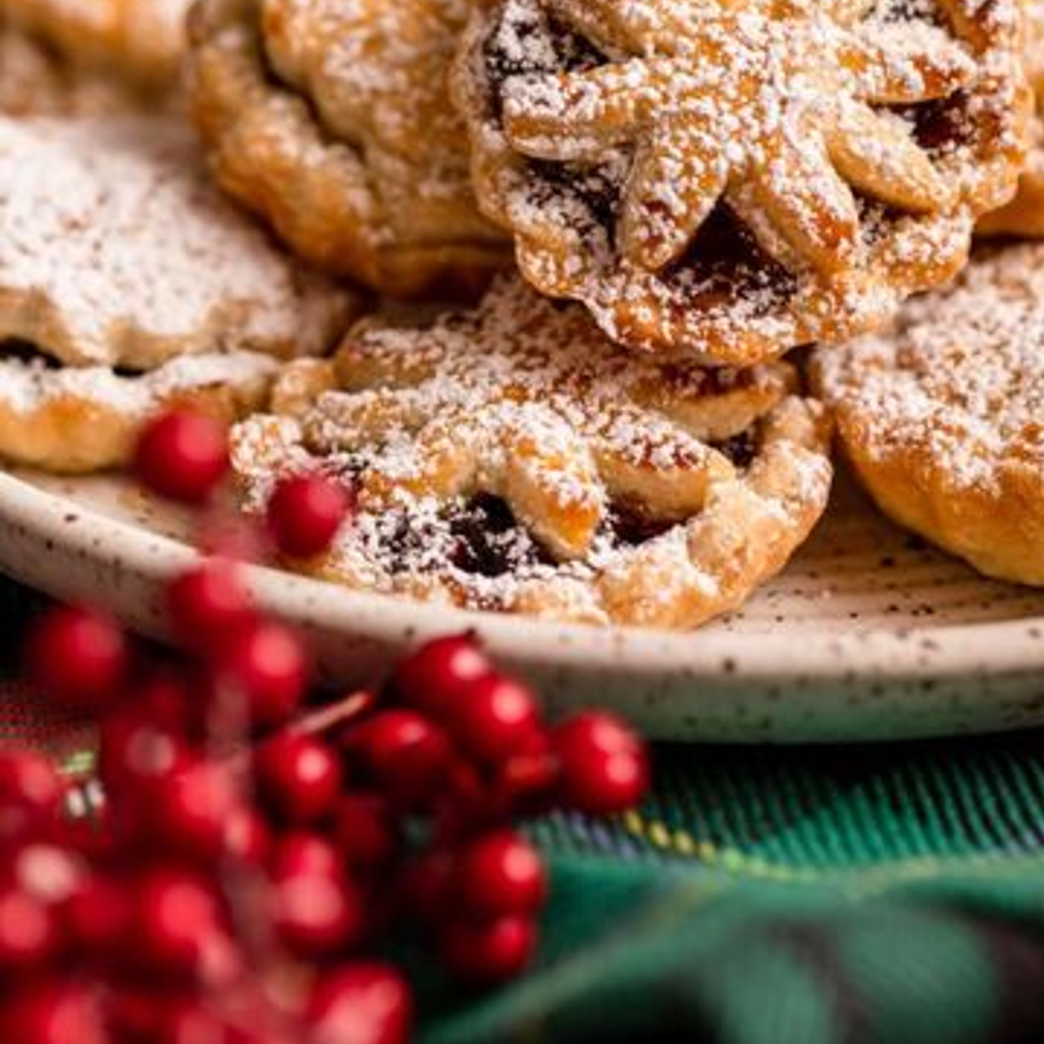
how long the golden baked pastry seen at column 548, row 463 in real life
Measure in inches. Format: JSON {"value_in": 2.7}
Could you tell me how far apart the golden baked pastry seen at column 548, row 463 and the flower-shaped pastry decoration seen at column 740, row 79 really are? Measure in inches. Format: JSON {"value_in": 1.9}
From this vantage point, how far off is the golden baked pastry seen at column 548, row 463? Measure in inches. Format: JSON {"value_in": 17.1}
